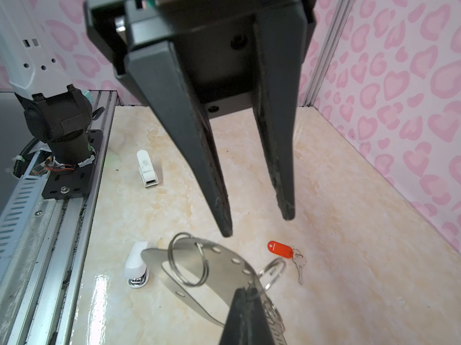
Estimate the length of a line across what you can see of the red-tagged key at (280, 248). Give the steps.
Actual size ≈ 4.8 cm
Opposite edges: (268, 244), (293, 254)
Apparent size = √((293 - 268)² + (254 - 244)²) = 27 px
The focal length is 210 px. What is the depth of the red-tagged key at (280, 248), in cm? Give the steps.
Distance from the camera = focal length · actual size / apparent size = 210 · 4.8 / 27 = 37.3 cm
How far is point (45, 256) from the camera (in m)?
0.309
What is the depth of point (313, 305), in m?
0.325
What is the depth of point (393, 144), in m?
0.586
